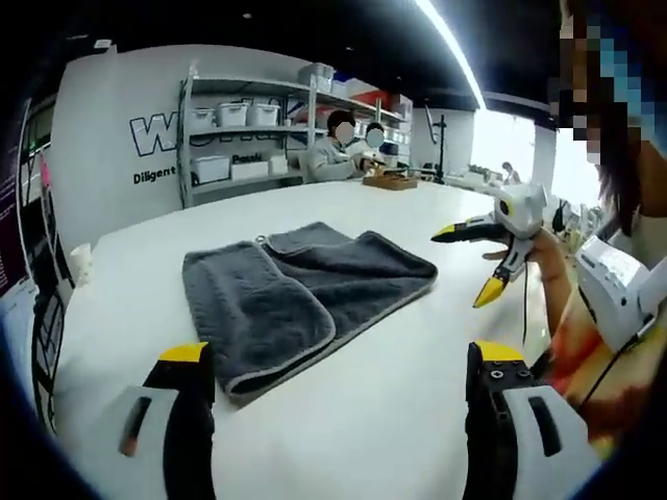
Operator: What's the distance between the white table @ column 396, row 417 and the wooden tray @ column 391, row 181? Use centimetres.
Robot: About 129.8 centimetres
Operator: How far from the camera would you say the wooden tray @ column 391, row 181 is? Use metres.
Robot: About 1.290 metres
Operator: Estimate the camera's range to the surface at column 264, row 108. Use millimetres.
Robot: About 1901 millimetres
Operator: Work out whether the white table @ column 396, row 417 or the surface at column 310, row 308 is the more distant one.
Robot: The surface at column 310, row 308
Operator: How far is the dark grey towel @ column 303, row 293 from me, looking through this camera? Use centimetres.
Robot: About 30.4 centimetres
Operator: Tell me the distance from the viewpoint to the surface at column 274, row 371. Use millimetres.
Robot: About 186 millimetres
